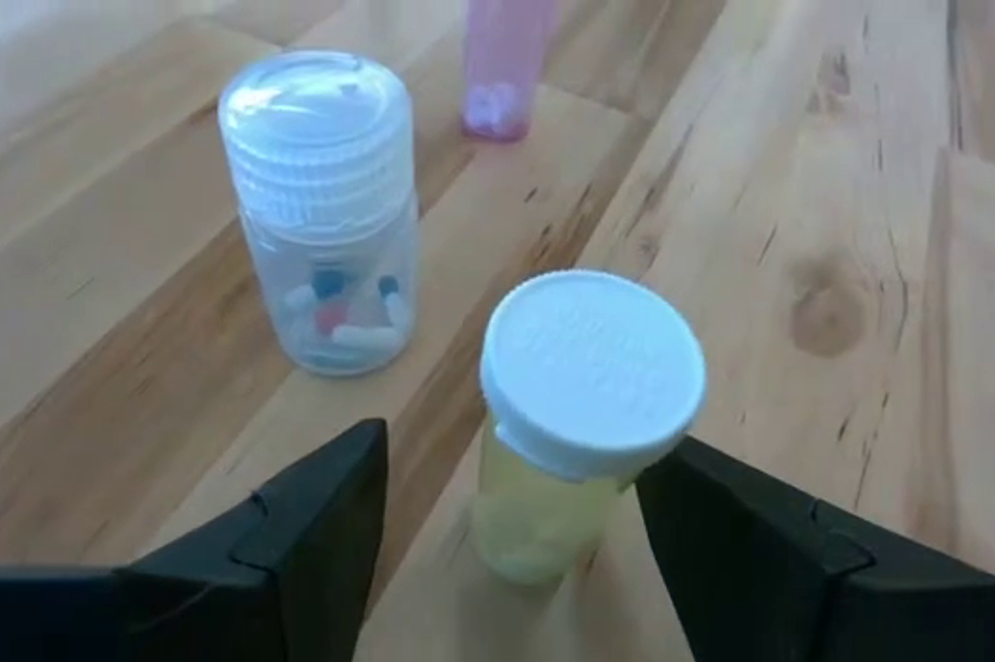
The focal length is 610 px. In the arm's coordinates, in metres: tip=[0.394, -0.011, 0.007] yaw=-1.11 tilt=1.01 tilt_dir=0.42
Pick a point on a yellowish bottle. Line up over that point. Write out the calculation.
Yellowish bottle: pixel (586, 425)
Spot straight below the gripper: (523, 451)
Offset right in the picture ≈ 0.000 m
Offset up in the picture ≈ -0.018 m (measured parallel to the ground, though from here the point appears above the landing spot)
Picture right, in the arm's axes = (cos(yaw), sin(yaw)) = (cos(-1.11), sin(-1.11)) = (0.445, -0.896)
Picture up, in the arm's axes = (-sin(yaw), cos(yaw)) = (0.896, 0.445)
Move = offset right × picture right + offset up × picture up = 0.000 × (0.445, -0.896) + (-0.018) × (0.896, 0.445) = (-0.016, -0.008) m
New position = tip + move = (0.394, -0.011) + (-0.016, -0.008) = (0.378, -0.019) m
Length of the move = √((-0.016)² + (-0.008)²) = 0.018 m
Already lined up (within 0.02 m)? 0.018 < 0.02, so yes
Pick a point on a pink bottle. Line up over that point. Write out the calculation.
Pink bottle: pixel (503, 68)
Spot straight below the gripper: (523, 451)
Offset right in the picture ≈ 0.000 m
Offset up in the picture ≈ 0.116 m
Picture right, in the arm's axes = (cos(yaw), sin(yaw)) = (cos(-1.11), sin(-1.11)) = (0.445, -0.896)
Picture up, in the arm's axes = (-sin(yaw), cos(yaw)) = (0.896, 0.445)
Move = offset right × picture right + offset up × picture up = 0.000 × (0.445, -0.896) + 0.116 × (0.896, 0.445) = (0.104, 0.052) m
New position = tip + move = (0.394, -0.011) + (0.104, 0.052) = (0.498, 0.041) m
Length of the move = √(0.104² + 0.052²) = 0.116 m
Already lined up (within 0.02 m)? 0.116 ≥ 0.02, so no
